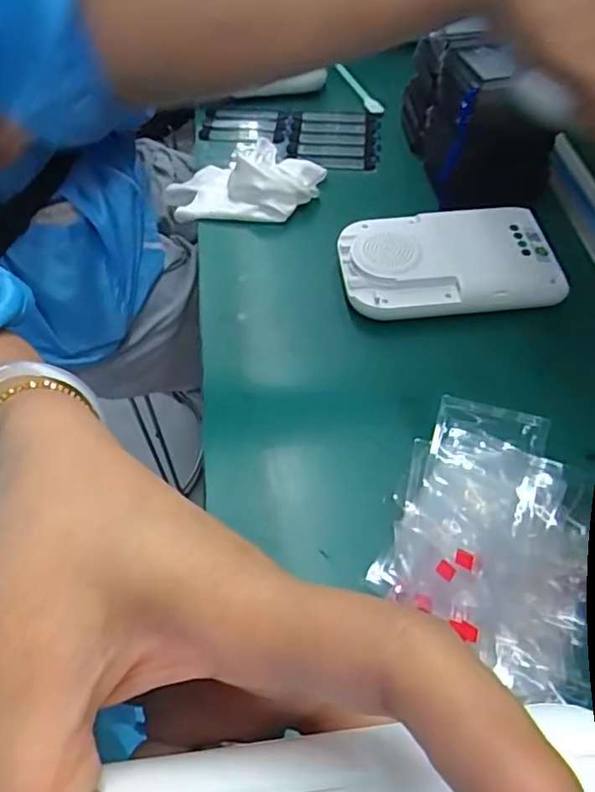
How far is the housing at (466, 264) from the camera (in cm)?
45.2
